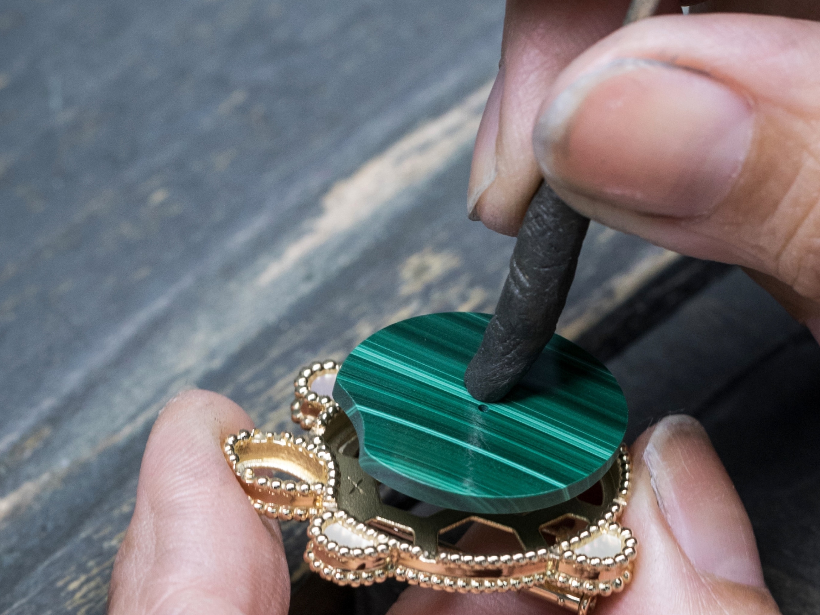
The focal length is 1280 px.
Please estimate how far the tool shaft at (528,296) lies from the spot at pixel (570,466).
=> approximately 1.2 cm
How far away does the gold jewelry piece sit from the point where this was shot?
=> approximately 8.8 cm
Guess how far the tool shaft at (528,296) is from the lens.
=> approximately 8.6 cm
How far apart are the gold jewelry piece at (414,542) and the green malachite stone at (469,431) in real space, point to point?
=> approximately 0.9 cm
What is the Euclidean distance between the spot at pixel (40,329) and the spot at pixel (672,515)?
=> approximately 6.8 cm
how far away is the spot at pixel (672,515) from the camera in this shot
=> approximately 9.2 cm
